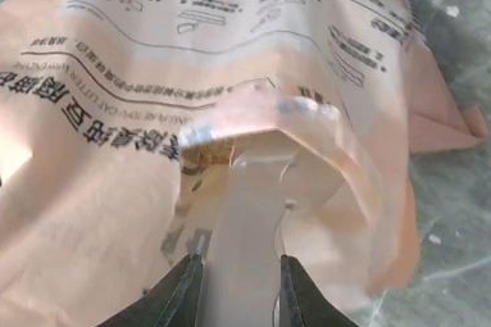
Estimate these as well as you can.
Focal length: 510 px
- How much reach is still needed along the approach axis to get level with the translucent white handle at pixel column 248, row 221?
- 0.8 centimetres
